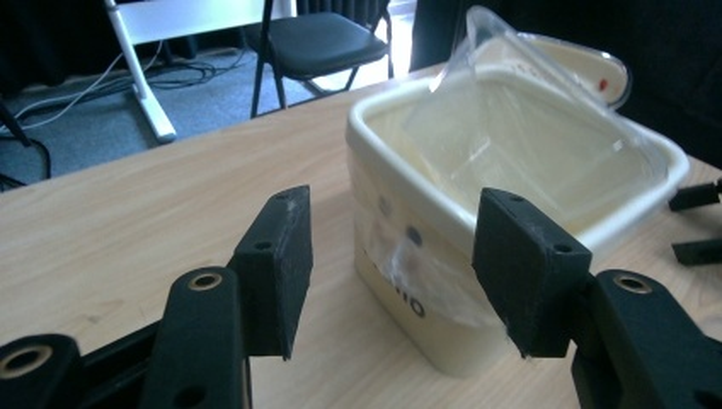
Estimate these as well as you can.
Comparing the plastic sheet located at <527, 145> with point <114, 225>, the object at greater depth is point <114, 225>.
In camera coordinates, point <699, 316> has a depth of 30.6 cm.
Point <366, 74> has a depth from the camera of 198.2 cm.
